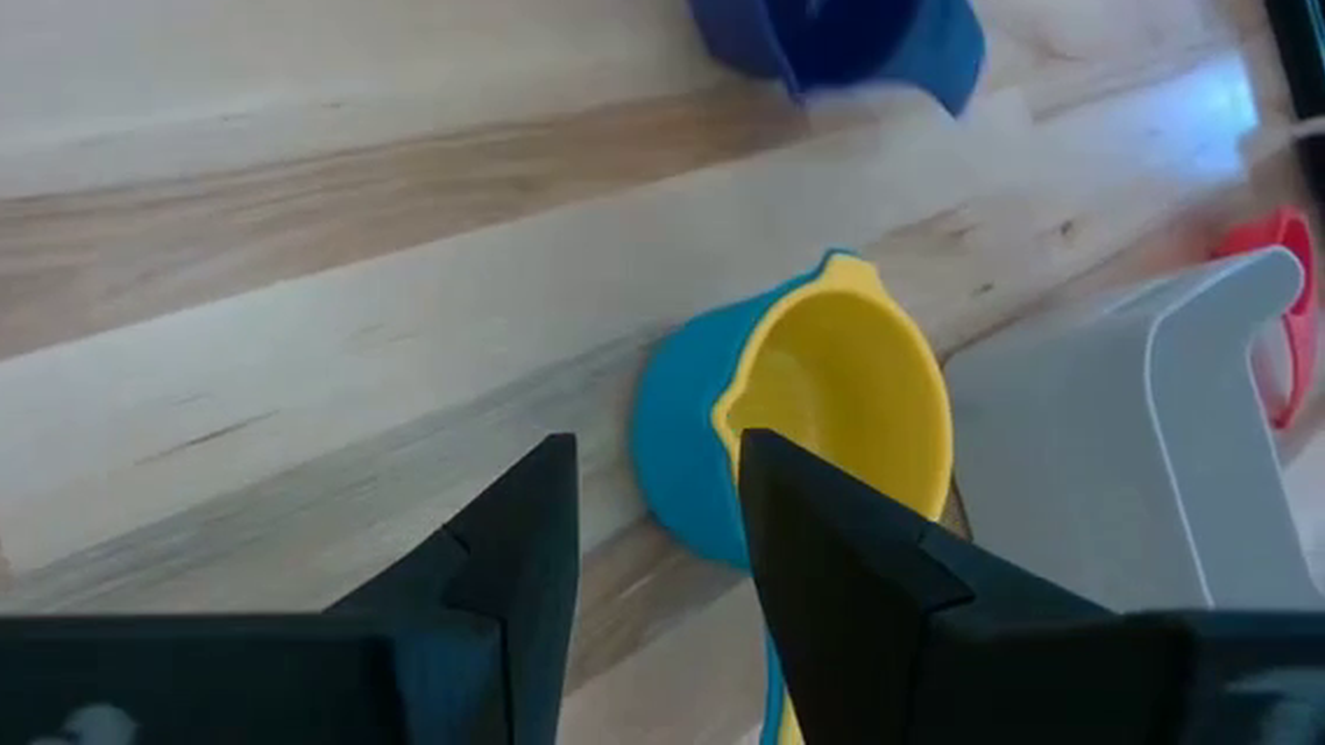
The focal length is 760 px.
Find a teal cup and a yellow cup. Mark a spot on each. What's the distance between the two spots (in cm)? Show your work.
Teal cup: pixel (681, 455), depth ≈ 20.4 cm
Yellow cup: pixel (846, 394), depth ≈ 24.3 cm
Gap in the image plane ≈ 6.0 cm
Depth gap = 24.3 - 20.4 = 3.9 cm
Straight-line distance = √(gap in the image plane² + depth gap²) = √(6.0² + 3.9²) = 7.2 cm
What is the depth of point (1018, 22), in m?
0.36
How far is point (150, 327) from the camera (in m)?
0.17
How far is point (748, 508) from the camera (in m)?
0.10
